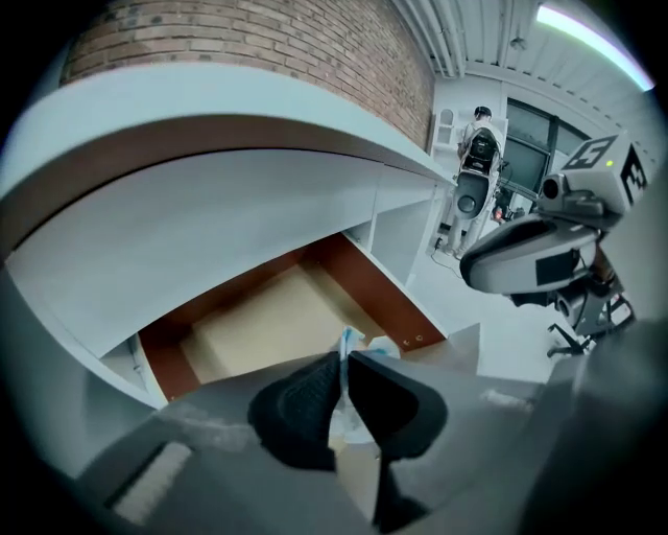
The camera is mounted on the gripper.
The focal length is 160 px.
Q1. Find the real distance, not the image one, between the spot at pixel <259, 161> and the drawer at <266, 323>.
A) 20.6 centimetres B) 10.7 centimetres
A1. A) 20.6 centimetres

Q2. At what distance from the camera does the drawer at <266, 323> appear?
A) 21.2 centimetres B) 41.0 centimetres
A2. A) 21.2 centimetres

Q3. what's the real distance the spot at pixel <452, 237> to the spot at pixel <447, 301>
A) 159.2 centimetres B) 48.4 centimetres C) 87.8 centimetres
A3. C) 87.8 centimetres

Q4. Which of the spot at pixel <452, 237> or the spot at pixel <311, 193> is the shorter distance from the camera?
A) the spot at pixel <452, 237> B) the spot at pixel <311, 193>
A4. B) the spot at pixel <311, 193>

Q5. Give the 3D distance separating the spot at pixel <297, 242> and the spot at pixel <311, 193>.
A) 4.1 centimetres B) 2.2 centimetres C) 1.1 centimetres
A5. A) 4.1 centimetres

Q6. what is distance of the spot at pixel <277, 216> to the camera
A) 9.9 centimetres B) 5.6 centimetres
A6. A) 9.9 centimetres

